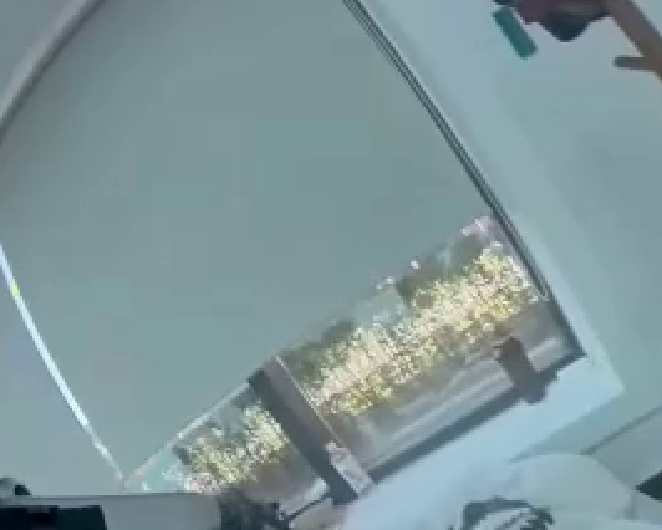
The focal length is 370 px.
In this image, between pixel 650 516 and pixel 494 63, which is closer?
pixel 650 516

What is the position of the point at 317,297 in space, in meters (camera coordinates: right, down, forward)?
(-0.039, 0.088, 1.074)

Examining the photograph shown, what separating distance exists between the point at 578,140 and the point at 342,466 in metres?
1.111

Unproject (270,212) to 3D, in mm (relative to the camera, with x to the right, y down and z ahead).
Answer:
(-171, -146, 1119)

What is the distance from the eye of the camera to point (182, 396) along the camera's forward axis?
1.242 meters

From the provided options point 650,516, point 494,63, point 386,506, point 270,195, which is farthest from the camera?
point 270,195

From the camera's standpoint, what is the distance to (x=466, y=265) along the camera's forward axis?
1085mm

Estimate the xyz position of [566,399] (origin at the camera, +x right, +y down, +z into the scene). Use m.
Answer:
(0.594, 0.332, 0.788)

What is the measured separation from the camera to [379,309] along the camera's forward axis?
1179mm

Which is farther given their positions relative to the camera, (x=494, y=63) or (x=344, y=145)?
(x=344, y=145)

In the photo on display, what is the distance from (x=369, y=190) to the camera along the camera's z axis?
1.029 meters

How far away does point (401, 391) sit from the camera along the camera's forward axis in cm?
116.8

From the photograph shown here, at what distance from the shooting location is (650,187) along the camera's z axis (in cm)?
63.1

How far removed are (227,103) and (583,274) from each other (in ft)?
3.543

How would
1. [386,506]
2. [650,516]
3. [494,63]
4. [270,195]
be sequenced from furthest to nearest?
[270,195] > [386,506] > [494,63] > [650,516]

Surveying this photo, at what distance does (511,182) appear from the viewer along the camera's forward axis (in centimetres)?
74.6

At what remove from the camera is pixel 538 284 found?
945 millimetres

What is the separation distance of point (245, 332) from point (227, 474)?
2.183ft

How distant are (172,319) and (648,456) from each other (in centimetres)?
144.0

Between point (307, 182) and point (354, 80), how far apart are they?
306 millimetres

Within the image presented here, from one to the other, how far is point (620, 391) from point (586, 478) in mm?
278

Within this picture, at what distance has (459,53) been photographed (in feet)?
2.560
